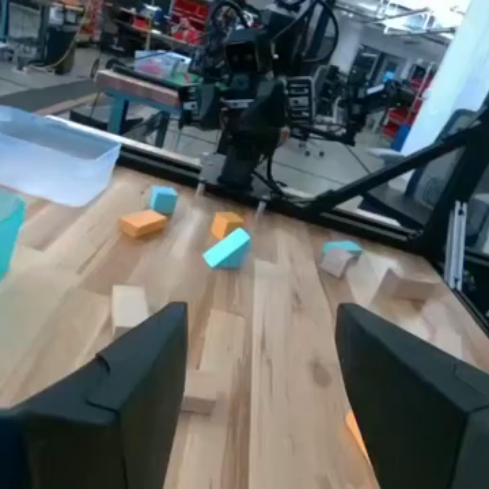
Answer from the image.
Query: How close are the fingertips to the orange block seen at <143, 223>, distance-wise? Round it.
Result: About 44 cm
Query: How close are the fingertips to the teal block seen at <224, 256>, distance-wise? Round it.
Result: About 41 cm
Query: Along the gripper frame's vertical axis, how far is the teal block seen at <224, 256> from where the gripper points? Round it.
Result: Down by 13 cm
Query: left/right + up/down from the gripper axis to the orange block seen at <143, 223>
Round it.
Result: Left by 12 cm, down by 10 cm
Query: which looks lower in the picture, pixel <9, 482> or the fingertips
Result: Pixel <9, 482>
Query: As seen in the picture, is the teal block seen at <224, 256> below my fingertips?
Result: No
